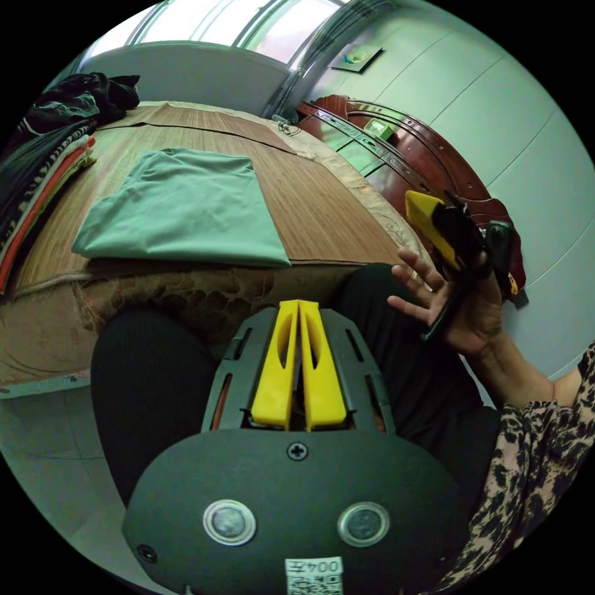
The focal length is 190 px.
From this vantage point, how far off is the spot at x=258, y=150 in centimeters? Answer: 74.5 cm.
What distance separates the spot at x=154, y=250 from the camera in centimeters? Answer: 21.8 cm.
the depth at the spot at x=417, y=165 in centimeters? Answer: 99.1 cm.
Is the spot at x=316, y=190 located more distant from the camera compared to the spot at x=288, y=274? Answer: Yes.
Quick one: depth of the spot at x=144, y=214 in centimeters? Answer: 23.5 cm.
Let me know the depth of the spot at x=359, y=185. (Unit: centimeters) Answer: 108.1 cm.
